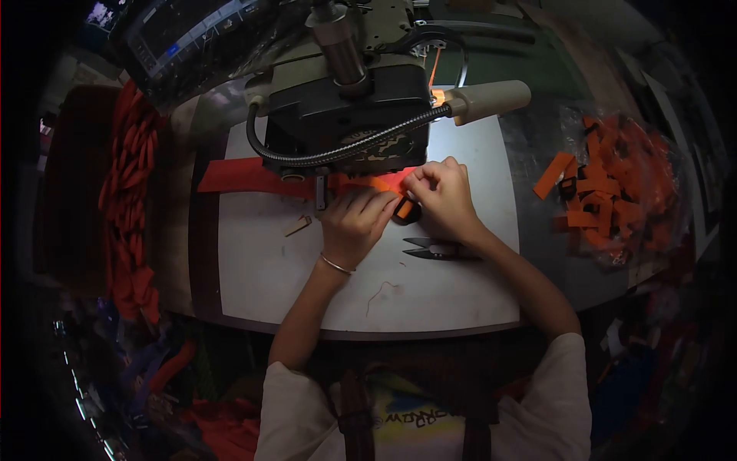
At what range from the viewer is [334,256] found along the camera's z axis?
0.292 m

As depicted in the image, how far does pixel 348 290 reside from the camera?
1.140 feet

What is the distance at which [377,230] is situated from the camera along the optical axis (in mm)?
292

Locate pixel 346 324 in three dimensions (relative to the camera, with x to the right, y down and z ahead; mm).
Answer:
(-48, 141, 341)

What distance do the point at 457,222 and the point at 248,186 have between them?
1.205 feet

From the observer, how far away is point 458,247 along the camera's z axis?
1.060 feet

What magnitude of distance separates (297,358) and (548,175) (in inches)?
19.63

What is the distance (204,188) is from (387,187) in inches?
15.61

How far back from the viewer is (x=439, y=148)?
343mm

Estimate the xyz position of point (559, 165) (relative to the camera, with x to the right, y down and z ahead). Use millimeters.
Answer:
(313, -116, 306)

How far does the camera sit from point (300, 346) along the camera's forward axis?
30.5cm

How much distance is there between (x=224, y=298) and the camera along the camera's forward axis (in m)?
0.383

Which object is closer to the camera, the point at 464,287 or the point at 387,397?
the point at 387,397

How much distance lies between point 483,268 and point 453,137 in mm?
207

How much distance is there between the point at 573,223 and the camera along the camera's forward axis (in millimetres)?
279

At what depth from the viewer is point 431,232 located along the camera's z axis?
1.080ft

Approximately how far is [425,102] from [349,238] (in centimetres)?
18.1

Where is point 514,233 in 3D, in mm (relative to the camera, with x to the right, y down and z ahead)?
(207, 2, 315)

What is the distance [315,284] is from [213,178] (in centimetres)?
33.8
